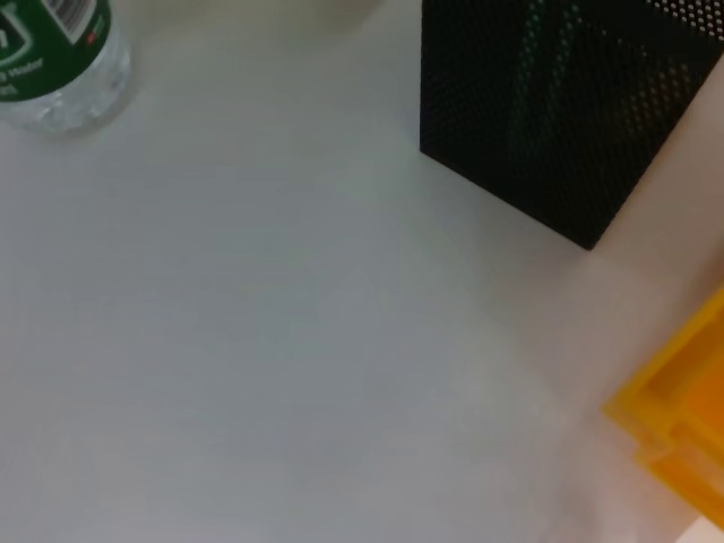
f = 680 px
(1) Pixel x=563, y=84 from the trash can at x=679, y=419, distance? Tell me briefly.
Solution: They're about 0.083 m apart.
(2) Is the trash can at x=679, y=419 nearer than 0.06 m to the camera or not? Yes or no?
Solution: No.
(3) Please report the distance between the lens and the pen holder at x=565, y=112. Tell me briefly.
Solution: I'd estimate 0.179 m.
